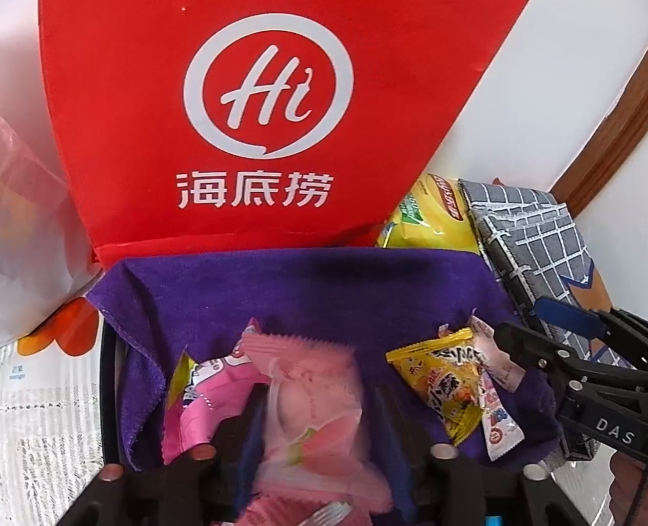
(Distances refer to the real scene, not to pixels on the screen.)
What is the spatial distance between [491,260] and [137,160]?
1.095ft

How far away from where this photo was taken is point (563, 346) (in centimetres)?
12.9

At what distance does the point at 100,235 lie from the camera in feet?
0.556

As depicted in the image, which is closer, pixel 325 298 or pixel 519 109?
pixel 325 298

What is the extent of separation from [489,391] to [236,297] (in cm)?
21.4

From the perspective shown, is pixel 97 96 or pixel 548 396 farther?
pixel 548 396

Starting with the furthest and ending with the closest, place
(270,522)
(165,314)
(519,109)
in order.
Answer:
(519,109), (165,314), (270,522)

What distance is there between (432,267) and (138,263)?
244mm

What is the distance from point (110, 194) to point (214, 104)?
0.080 m

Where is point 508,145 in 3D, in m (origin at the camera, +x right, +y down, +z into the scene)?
(0.256, -0.177, 0.371)

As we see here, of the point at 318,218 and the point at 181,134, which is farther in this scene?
the point at 318,218

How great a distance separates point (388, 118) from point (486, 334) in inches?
6.93

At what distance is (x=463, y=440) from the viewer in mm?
180

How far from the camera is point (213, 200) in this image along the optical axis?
184 millimetres

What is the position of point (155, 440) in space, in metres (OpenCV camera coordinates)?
(-0.098, 0.098, 0.141)

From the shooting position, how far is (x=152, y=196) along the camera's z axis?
0.540 ft

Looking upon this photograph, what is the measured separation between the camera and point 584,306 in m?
0.333

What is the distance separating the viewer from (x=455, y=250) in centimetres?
29.3

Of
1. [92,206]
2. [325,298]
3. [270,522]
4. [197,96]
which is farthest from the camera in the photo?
[325,298]

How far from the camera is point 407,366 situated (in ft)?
0.707

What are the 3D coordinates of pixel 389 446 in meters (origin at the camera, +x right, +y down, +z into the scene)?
(0.019, 0.051, 0.077)

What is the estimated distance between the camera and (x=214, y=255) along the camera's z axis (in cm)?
21.0

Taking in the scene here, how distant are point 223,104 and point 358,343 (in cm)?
18.5
